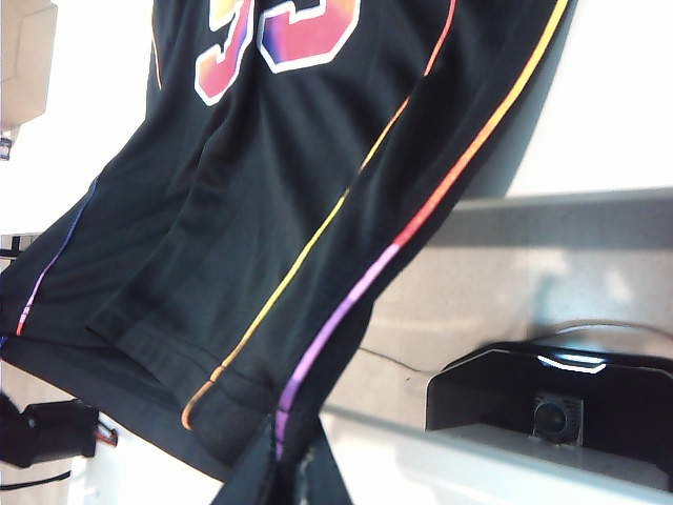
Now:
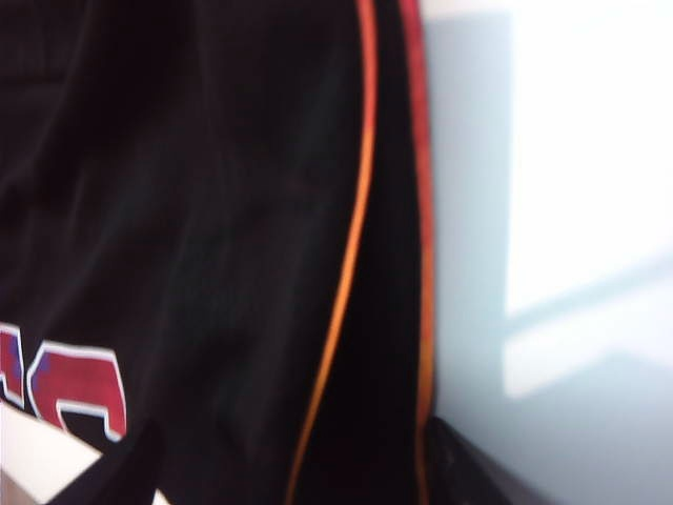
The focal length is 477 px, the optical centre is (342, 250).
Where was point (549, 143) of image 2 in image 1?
out of view
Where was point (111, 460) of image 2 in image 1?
on the gripper
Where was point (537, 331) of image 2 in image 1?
out of view
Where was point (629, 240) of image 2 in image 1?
out of view
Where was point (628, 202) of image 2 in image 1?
out of view
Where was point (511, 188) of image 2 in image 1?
out of view
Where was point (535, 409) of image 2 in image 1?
out of view
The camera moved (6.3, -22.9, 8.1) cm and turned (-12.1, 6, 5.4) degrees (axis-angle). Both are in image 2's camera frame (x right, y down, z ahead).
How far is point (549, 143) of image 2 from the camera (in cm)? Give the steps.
Same point in image 1: out of view, so can't triangulate
Estimated depth ~ 8.6 cm
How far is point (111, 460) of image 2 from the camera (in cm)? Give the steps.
Same point in image 1: it moves with the camera, so can't triangulate
Estimated depth ~ 8.3 cm
